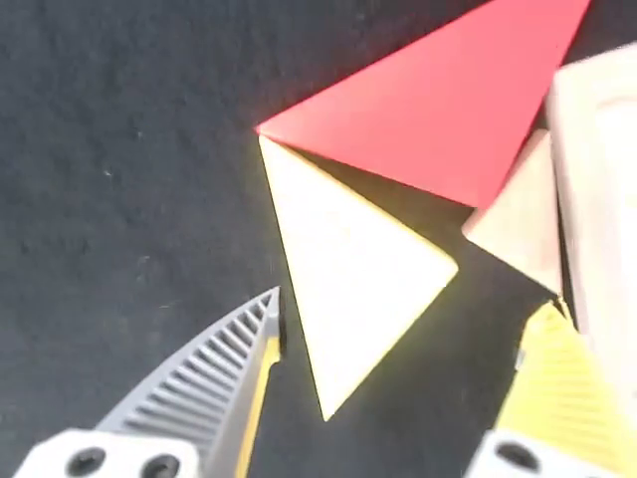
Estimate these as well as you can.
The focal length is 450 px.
Give the 3D distance separating the surface at 140,210 and the red triangle at 448,110. Tell me briefly. Roughly 0.092 m in a straight line.
I'd like to know the distance between the surface at 408,356 and the surface at 76,367. Tell me briefly. The distance is about 0.114 m.
What's the depth of the red triangle at 448,110 in this frame? Tell me briefly. Looks like 0.121 m.
Where along the depth axis is the surface at 515,187, counting from the camera? Tell me briefly. I'd say 0.126 m.
I'd like the distance from the camera to the surface at 30,388. Tell me briefly. Maybe 0.163 m.
Would the surface at 442,256 be more than 0.05 m from the camera in this shot? Return a boolean. True
Figure out whether the surface at 408,356 or the surface at 586,31 is nearer the camera. Tell me briefly. That's the surface at 586,31.
